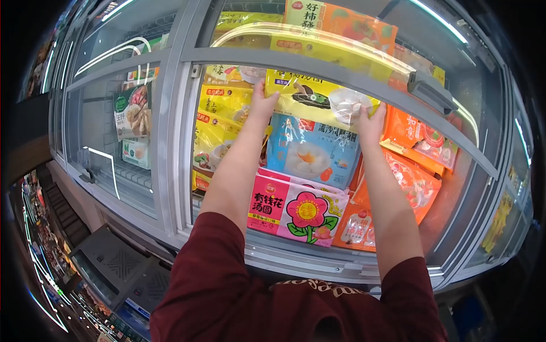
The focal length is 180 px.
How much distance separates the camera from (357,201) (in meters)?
0.427

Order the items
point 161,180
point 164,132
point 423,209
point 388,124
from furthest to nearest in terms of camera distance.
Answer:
point 423,209 → point 388,124 → point 161,180 → point 164,132

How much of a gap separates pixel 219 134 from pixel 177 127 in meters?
0.220

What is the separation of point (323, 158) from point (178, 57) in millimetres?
396

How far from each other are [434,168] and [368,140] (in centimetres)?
26.2

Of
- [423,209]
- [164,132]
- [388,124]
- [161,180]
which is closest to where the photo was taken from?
[164,132]

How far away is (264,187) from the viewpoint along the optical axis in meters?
0.462

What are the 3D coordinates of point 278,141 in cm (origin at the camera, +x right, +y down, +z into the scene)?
(0.7, -9.8, 45.4)

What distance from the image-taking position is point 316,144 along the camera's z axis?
436 millimetres

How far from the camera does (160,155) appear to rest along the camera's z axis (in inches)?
9.01

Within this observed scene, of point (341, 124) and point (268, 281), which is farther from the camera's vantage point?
point (341, 124)

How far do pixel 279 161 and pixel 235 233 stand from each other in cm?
27.8

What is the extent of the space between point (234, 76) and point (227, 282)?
1.679 feet

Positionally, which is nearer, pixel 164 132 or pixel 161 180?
pixel 164 132

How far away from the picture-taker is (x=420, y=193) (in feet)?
1.209

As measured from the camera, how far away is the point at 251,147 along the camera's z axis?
0.320 m

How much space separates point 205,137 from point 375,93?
41.9 centimetres

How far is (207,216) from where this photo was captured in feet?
0.708

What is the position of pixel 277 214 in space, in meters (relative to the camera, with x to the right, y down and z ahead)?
(0.005, 0.097, 0.474)

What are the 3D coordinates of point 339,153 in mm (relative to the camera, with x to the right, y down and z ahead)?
(165, -65, 432)

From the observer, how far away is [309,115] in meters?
0.401

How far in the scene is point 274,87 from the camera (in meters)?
0.370

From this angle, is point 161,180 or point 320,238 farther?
point 320,238
